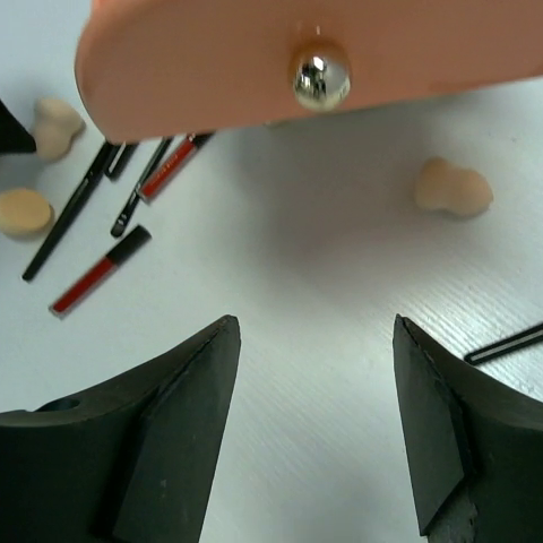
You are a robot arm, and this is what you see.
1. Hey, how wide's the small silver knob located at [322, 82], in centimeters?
Roughly 2.0 cm.
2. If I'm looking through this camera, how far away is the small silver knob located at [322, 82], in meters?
Roughly 0.152 m.
